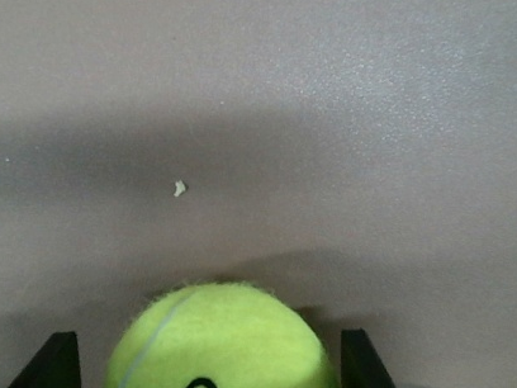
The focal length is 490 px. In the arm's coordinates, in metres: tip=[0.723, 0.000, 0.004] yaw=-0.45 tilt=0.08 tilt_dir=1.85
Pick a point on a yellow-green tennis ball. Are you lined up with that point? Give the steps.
Yellow-green tennis ball: at (221, 379)
Going straight down, the gripper lands at: (210, 345)
Gap right in the picture ≈ 0.007 m
Gap up in the picture ≈ 0.009 m, ignoring height (the point only appears below the landing spot because of the viewpoint)
Picture right, in the arm's axes = (cos(yaw), sin(yaw)) = (cos(-0.45), sin(-0.45)) = (0.900, -0.435)
Picture up, in the arm's axes = (-sin(yaw), cos(yaw)) = (0.435, 0.900)
Move = gap right * picture right + gap up * picture up = 0.007 * (0.900, -0.435) + 0.009 * (0.435, 0.900) = (0.010, 0.005) m
Goal = tip + move = (0.723, 0.000) + (0.010, 0.005) = (0.733, 0.005) m
Distance to move = sqrt(0.010^2 + 0.005^2) = 0.011 m
Lined up (within 0.02 m)? 0.011 < 0.02, so yes
